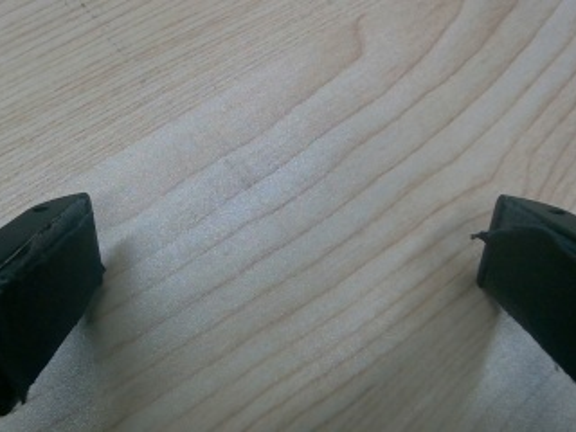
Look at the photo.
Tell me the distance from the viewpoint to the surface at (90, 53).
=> Roughly 5.3 inches.
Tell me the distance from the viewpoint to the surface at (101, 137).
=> Roughly 5.0 inches.
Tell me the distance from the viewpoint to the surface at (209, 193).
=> Roughly 4.8 inches.
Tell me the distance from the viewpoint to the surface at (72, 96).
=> Roughly 5.1 inches.
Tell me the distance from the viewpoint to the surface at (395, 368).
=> Roughly 4.5 inches.
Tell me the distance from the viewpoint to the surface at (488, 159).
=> Roughly 5.3 inches.
